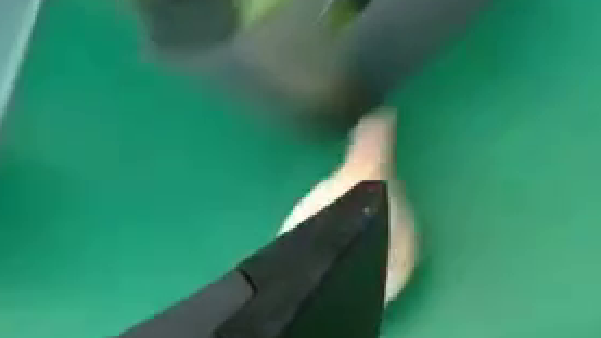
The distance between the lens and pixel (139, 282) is 265 millimetres.
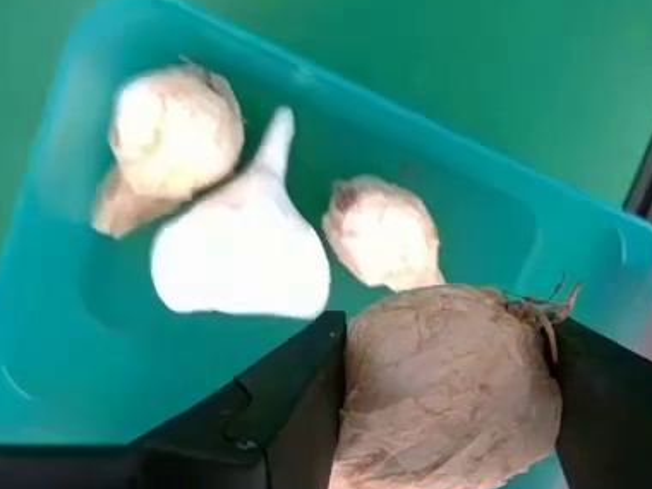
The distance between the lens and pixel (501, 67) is 221 millimetres.
